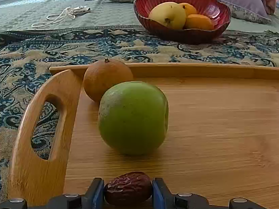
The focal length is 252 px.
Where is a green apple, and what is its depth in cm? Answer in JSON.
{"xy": [133, 117], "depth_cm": 17.5}
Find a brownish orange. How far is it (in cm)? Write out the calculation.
Pixel: (106, 78)
Edges: (85, 91), (124, 63)
Apparent size = sqrt((124 - 85)^2 + (91 - 63)^2) = 48 px
True size ≈ 4.9 cm
Distance from the camera = focal length * true size / apparent size = 252 * 4.9 / 48 = 25.7 cm
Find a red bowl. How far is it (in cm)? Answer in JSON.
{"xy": [219, 12], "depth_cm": 51.0}
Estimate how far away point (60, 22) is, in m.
0.655
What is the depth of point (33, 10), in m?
0.866
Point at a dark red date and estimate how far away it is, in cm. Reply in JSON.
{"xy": [128, 189], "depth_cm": 14.6}
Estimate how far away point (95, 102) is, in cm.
26.9
